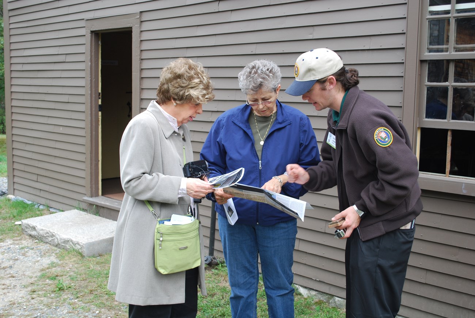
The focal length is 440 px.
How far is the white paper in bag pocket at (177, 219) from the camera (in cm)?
240.6
